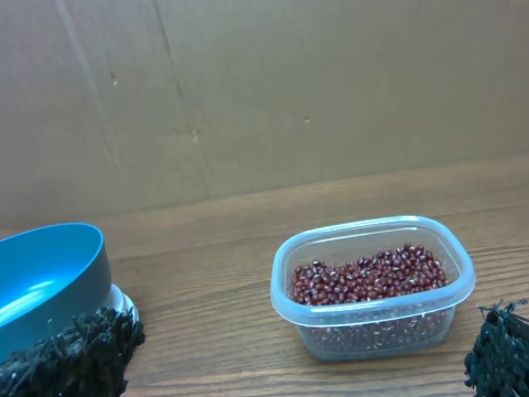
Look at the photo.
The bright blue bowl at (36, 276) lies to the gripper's left.
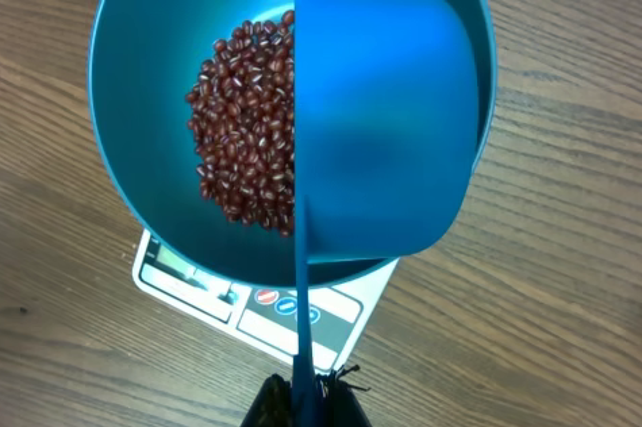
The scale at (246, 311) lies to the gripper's left.
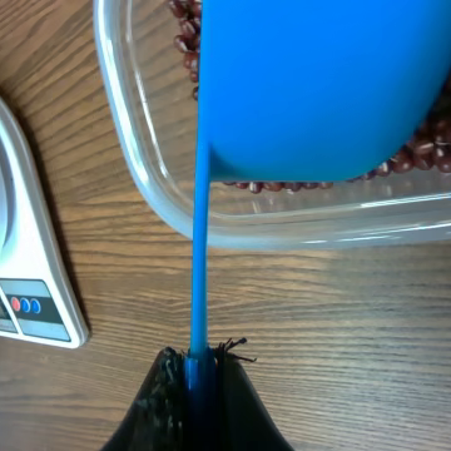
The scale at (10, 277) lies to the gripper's left.
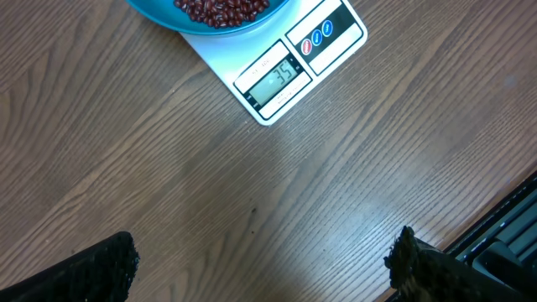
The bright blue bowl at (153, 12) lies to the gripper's left.
